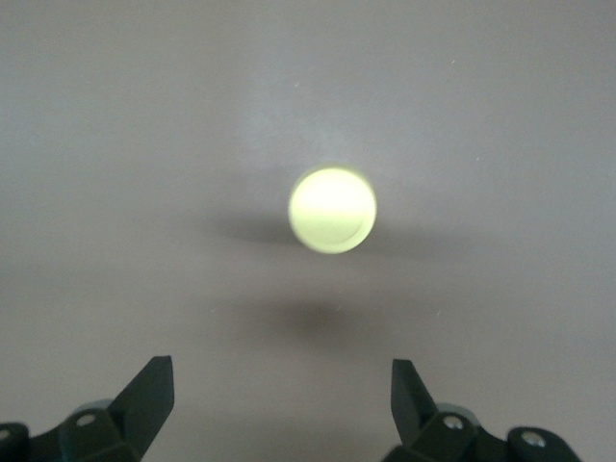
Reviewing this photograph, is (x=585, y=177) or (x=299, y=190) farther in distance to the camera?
(x=585, y=177)

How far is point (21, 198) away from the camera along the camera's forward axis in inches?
13.32

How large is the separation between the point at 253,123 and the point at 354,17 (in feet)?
0.396

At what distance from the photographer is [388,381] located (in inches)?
13.41

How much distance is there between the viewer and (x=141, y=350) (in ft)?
1.147

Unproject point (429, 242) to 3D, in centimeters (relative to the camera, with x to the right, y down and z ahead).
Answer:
(10.4, 0.8, 32.4)

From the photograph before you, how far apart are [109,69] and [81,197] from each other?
0.116 m

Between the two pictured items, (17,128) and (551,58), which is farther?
(17,128)

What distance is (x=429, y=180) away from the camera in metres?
0.318

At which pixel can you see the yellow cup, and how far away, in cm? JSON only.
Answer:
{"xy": [332, 211], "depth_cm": 24.2}

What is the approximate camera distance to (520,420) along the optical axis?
0.339 meters

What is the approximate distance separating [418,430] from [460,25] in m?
0.312

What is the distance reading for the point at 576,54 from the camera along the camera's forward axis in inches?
11.86

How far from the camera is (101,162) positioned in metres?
0.331

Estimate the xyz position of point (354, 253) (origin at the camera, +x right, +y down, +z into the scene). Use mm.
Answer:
(39, 19, 328)

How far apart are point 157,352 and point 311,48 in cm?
30.7

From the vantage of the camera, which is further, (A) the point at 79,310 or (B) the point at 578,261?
(A) the point at 79,310

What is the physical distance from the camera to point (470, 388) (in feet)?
1.108
